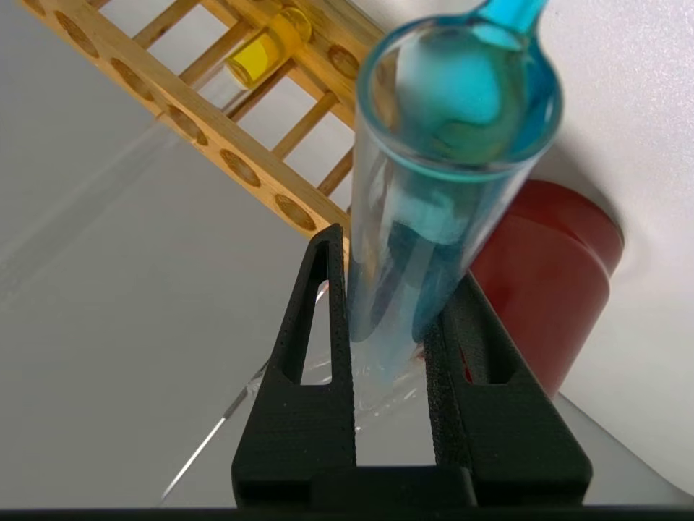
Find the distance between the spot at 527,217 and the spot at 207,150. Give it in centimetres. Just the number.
14
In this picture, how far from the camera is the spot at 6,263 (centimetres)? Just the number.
36
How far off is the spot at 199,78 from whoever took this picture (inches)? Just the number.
8
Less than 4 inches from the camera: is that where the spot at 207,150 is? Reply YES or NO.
NO
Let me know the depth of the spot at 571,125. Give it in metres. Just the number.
0.19
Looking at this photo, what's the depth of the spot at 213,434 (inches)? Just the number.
15
